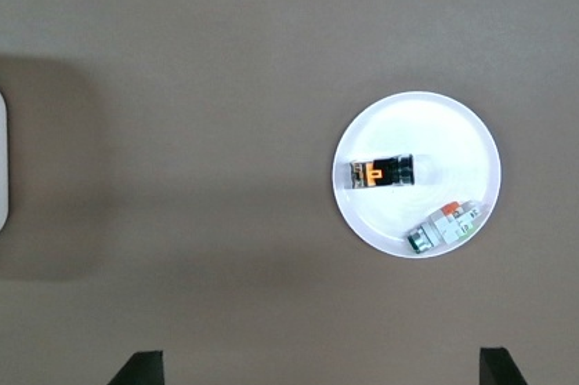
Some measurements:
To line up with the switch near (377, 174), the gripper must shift right.
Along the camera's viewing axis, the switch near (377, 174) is 56.5 cm out.
